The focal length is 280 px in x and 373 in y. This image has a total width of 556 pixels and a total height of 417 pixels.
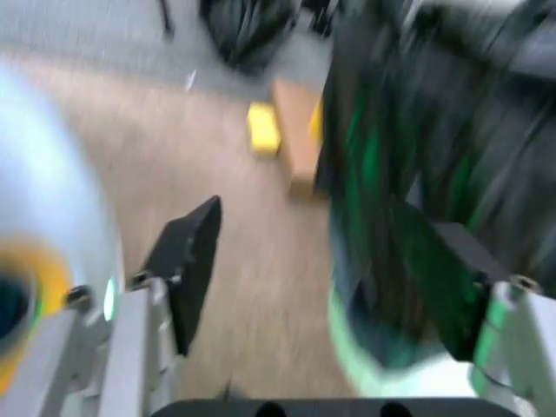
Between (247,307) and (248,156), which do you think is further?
(248,156)

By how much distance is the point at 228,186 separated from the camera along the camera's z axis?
2.036ft

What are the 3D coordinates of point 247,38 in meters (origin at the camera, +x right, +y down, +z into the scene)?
(-0.082, -0.373, 0.827)

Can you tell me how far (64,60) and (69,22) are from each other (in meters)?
0.130

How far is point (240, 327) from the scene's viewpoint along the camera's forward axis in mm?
471

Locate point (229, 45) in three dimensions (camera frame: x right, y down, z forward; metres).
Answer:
(-0.131, -0.351, 0.812)

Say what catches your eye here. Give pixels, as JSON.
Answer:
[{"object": "garbage bag", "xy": [426, 122]}]

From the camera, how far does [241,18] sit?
81.6 centimetres

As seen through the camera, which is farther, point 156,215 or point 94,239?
point 156,215

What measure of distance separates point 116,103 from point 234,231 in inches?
13.68

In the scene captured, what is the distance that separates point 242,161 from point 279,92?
0.201 metres

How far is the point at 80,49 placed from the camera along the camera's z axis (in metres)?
0.680

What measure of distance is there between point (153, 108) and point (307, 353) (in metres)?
0.527

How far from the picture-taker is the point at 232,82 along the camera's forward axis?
837 millimetres

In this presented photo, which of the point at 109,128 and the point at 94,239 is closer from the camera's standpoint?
the point at 94,239

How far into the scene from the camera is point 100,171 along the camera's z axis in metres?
0.526

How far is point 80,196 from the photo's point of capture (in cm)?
24.6

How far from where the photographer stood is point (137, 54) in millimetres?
744
